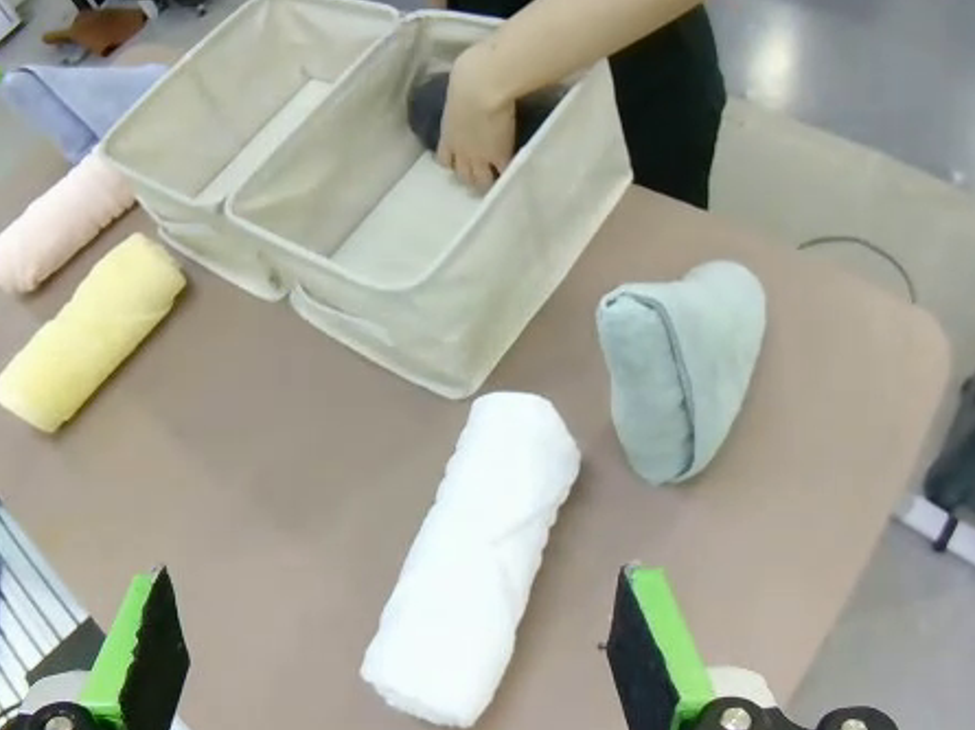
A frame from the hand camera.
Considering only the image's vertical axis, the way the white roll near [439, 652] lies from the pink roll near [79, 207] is down.
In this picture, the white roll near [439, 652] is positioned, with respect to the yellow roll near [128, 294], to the right.
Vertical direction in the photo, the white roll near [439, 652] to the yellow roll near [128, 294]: up.
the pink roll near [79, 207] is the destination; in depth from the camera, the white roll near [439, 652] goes farther
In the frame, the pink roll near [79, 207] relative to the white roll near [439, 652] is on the left.
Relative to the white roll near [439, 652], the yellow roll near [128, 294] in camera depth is farther.
